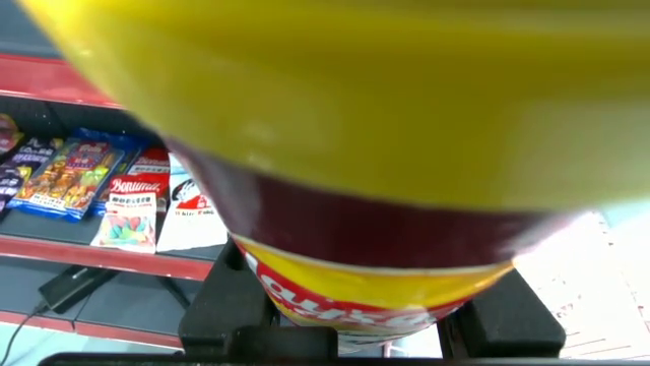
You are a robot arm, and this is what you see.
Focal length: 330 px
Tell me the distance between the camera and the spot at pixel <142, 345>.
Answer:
0.945m
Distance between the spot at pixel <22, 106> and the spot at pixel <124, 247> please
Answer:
0.464m
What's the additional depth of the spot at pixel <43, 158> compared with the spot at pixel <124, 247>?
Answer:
0.122m
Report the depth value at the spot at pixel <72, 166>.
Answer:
0.736m
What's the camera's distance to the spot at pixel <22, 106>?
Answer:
0.784m
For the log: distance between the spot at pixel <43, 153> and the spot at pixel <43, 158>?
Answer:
0.017m
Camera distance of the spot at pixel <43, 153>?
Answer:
0.782m
